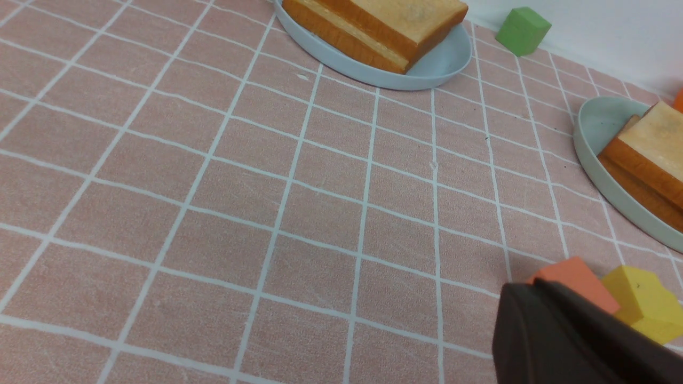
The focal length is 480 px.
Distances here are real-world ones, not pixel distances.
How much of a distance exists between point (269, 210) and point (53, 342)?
11.6 cm

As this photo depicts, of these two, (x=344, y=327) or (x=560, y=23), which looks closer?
(x=344, y=327)

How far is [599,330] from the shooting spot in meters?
0.10

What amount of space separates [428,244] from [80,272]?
182 mm

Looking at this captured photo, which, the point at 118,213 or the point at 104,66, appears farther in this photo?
the point at 104,66

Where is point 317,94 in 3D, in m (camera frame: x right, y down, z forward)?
(-0.020, -0.076, 0.350)

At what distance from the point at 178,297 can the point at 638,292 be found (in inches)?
9.61

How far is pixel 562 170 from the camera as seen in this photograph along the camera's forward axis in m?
0.39

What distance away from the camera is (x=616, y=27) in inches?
20.97

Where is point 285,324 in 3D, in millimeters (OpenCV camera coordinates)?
(-27, 59, 224)

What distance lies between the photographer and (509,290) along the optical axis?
11.0cm

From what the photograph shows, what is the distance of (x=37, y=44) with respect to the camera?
28.9 centimetres

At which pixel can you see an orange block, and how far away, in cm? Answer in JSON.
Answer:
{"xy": [579, 280], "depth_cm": 25.8}

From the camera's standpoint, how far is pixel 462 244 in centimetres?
29.8

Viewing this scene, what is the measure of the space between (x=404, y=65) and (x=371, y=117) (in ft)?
0.20

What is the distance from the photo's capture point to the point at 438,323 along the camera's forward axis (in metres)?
0.25

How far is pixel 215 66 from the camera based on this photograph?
1.085 feet

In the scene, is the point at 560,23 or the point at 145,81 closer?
the point at 145,81
